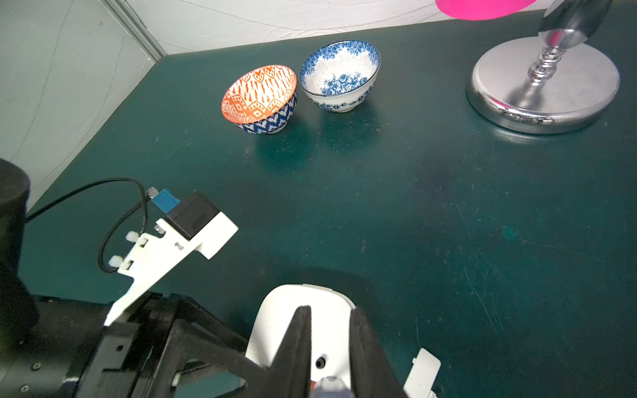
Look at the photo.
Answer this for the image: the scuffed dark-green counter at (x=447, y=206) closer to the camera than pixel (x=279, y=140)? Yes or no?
Yes.
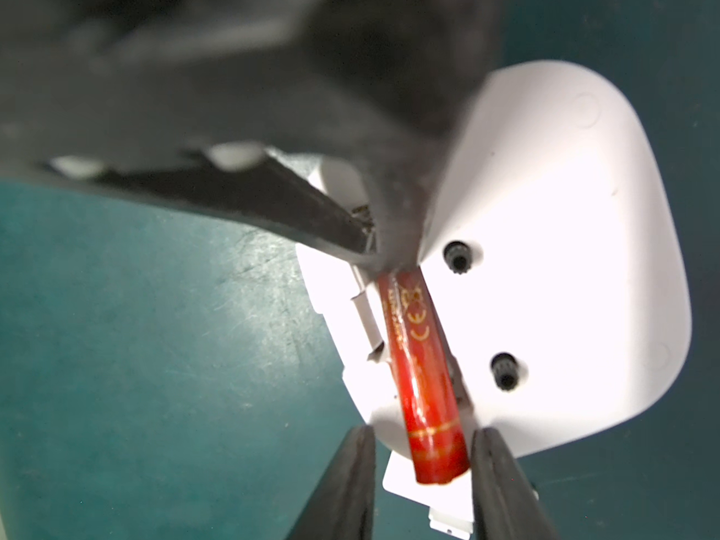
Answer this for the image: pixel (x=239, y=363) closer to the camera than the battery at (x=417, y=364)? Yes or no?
No.
